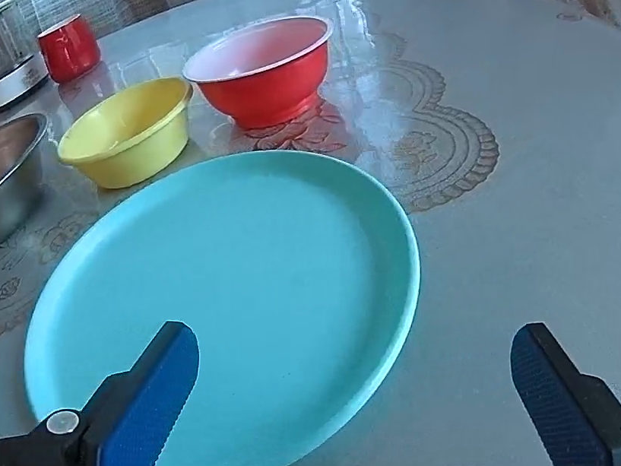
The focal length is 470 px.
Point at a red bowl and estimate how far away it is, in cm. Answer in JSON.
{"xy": [264, 71], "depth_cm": 28.7}
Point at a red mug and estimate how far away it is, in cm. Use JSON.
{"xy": [69, 48], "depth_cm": 57.5}
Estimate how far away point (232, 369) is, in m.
0.180
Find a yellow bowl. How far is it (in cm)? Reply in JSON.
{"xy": [120, 150], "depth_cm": 27.7}
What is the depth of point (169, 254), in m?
0.243
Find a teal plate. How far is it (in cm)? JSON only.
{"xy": [285, 257], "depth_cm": 22.6}
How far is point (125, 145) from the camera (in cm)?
27.8
